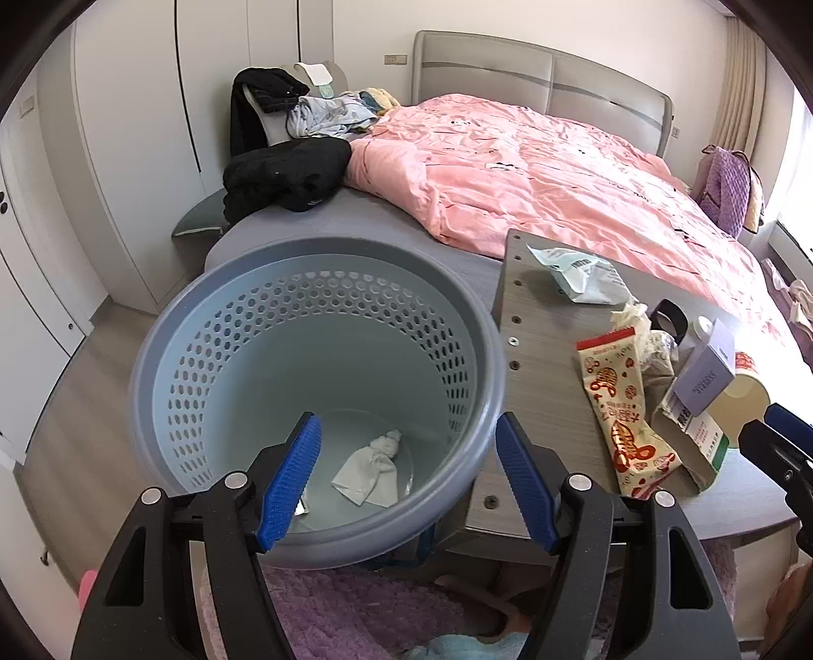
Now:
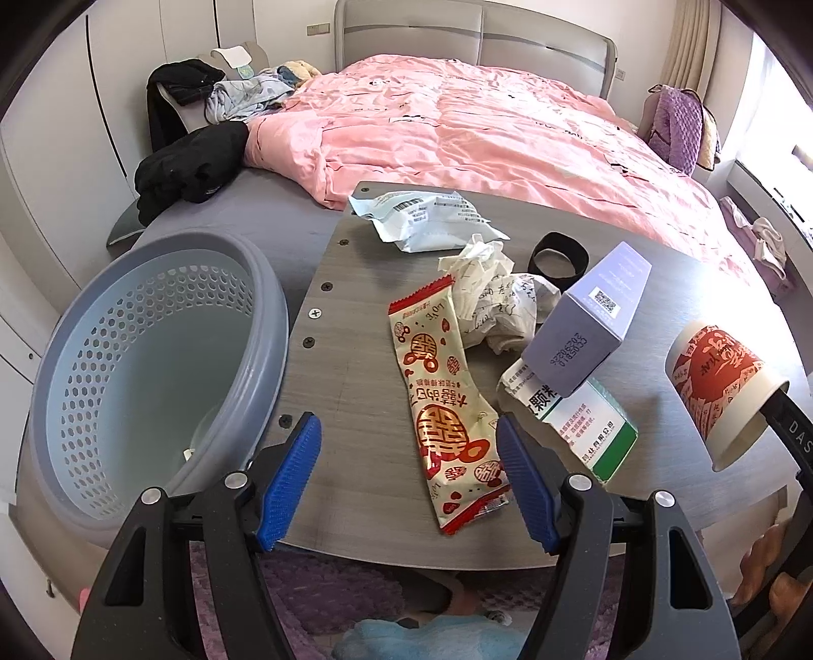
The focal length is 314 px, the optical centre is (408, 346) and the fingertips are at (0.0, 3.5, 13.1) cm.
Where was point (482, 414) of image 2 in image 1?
[644, 428]
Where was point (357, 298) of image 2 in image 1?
[542, 334]
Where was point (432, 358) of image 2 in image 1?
[612, 386]
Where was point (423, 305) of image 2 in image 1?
[612, 346]
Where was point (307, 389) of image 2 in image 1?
[518, 403]
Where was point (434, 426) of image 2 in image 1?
[621, 435]
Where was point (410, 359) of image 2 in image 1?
[595, 386]
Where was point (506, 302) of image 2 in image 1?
[660, 350]
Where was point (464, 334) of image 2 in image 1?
[639, 370]
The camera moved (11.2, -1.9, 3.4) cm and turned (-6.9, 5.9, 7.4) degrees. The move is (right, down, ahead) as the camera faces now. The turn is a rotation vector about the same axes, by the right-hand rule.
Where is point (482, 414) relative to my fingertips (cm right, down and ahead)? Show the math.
In image 1: (644, 428)
Lens distortion: too large to triangulate
Depth ≈ 15.4 cm
Right of the camera ≈ 3.8 cm
Down from the camera ≈ 3.5 cm
Offset = (right, down, depth) - fingertips = (3.8, 3.5, 15.4) - (0.0, 3.5, 13.1) = (3.8, 0.0, 2.3) cm
Between the fingers? no
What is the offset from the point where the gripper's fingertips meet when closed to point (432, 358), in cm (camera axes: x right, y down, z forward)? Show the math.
In image 1: (612, 386)
Lens distortion: too large to triangulate
Depth ≈ 16.8 cm
Right of the camera = (x - centre x) × depth / focal length = (432 - 408) × 16.8 / 314 = 1.3 cm
Down from the camera = (y - centre y) × depth / focal length = (358 - 346) × 16.8 / 314 = 0.6 cm
Offset = (right, down, depth) - fingertips = (1.3, 0.6, 16.8) - (0.0, 3.5, 13.1) = (1.3, -2.9, 3.7) cm
Between the fingers? no
